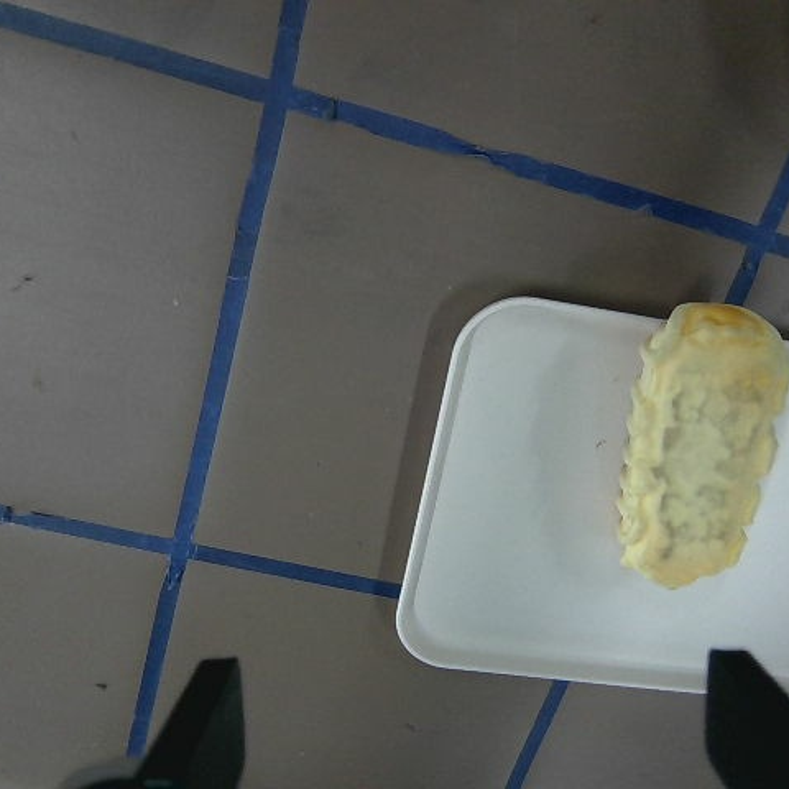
Tell me whether the bread is left or right of the end effector.
right
Should the arm shift up or down, in the image from its camera, to be aimed at the bread?
up
What distance separates the bread from the camera, in mm? Just the number.
339
